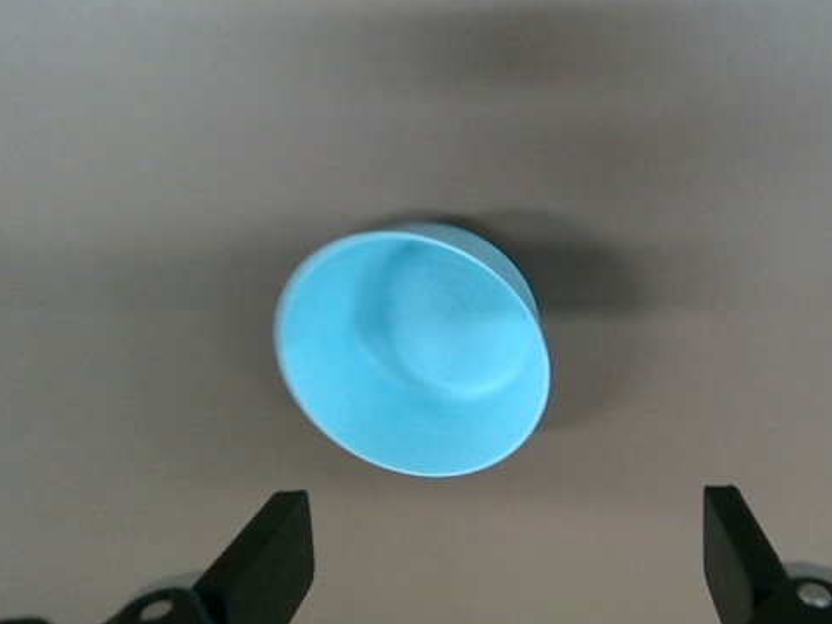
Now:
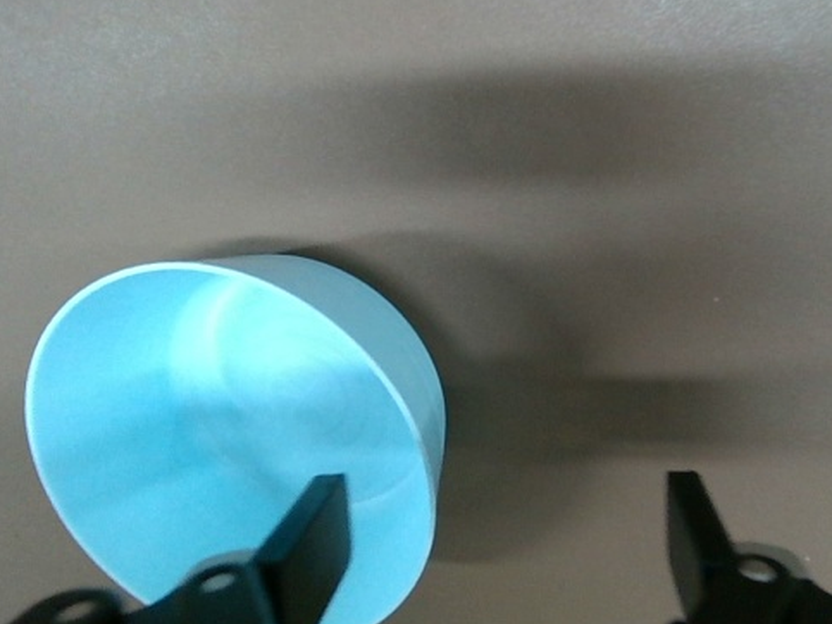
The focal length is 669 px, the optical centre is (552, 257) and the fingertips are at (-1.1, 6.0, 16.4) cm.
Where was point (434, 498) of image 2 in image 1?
[548, 358]
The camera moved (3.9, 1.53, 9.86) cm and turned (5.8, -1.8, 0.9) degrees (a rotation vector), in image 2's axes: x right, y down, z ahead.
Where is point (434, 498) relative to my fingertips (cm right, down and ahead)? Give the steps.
In image 1: (548, 358)
Lens distortion: small
Without the rotation = (548, 358) rotated by (-5.8, 1.8, -0.9) degrees = (571, 429)
Shift in x = 571 - 434 = 137 px
Pixels from centre = 571 - 552 = 19 px
Depth = (focal length · move right - pixels from centre · move ahead) / shift = (669 · 3.9 - 19 · 9.86) / 137 = (2609.1 - 187.34) / 137 = 2421.76 / 137 = 17.7 cm
Right of the camera = (x - centre x) · depth / focal length = (434 - 552) · 17.7 / 669 = -3.1 cm
Down from the camera = (y - centre y) · depth / focal length = (498 - 257) · 17.7 / 669 = 6.4 cm
Offset = (right, down, depth) - fingertips = (-3.1, 6.4, 17.7) - (-1.1, 6.0, 16.4) = (-2.0, 0.4, 1.3) cm
Would the fingertips close on that exact spot? maybe
